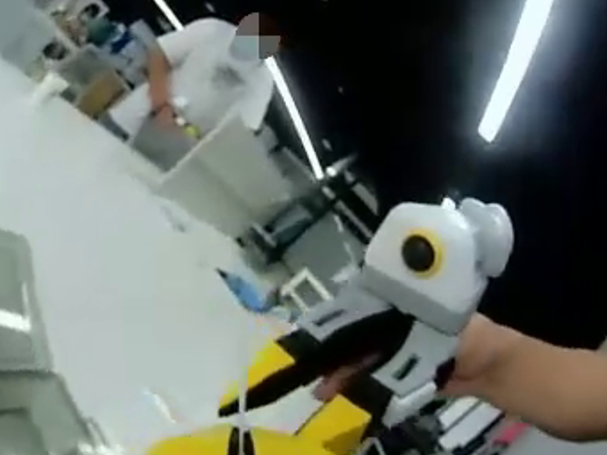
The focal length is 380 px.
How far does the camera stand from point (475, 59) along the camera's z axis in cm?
254.0

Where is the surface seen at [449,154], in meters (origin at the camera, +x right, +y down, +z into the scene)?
(1.528, -0.773, 3.704)

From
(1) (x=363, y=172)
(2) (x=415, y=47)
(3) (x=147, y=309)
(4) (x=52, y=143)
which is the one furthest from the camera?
(1) (x=363, y=172)

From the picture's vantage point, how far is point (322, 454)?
0.085 metres

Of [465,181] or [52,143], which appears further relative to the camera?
[465,181]

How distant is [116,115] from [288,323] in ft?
3.581

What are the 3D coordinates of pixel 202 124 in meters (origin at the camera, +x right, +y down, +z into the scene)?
(-0.409, -0.442, 1.517)

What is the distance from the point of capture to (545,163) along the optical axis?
2.641 metres

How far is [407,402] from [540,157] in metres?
3.216

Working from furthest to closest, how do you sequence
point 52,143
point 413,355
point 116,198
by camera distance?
point 116,198 > point 52,143 > point 413,355

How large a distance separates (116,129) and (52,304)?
4.184 ft

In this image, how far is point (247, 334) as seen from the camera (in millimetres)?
898

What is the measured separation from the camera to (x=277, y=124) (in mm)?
5418

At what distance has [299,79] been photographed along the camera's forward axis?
15.713ft

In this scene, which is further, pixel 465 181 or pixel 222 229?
pixel 465 181

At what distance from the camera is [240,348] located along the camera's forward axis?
770mm

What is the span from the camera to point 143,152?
4.865 feet

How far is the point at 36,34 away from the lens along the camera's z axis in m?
0.821

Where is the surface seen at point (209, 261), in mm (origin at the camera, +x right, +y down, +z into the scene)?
(-284, 102, 1125)

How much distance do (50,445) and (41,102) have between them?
0.890 metres

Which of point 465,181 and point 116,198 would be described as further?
point 465,181

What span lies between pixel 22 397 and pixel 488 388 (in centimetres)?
37.0

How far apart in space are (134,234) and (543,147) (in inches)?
118.49
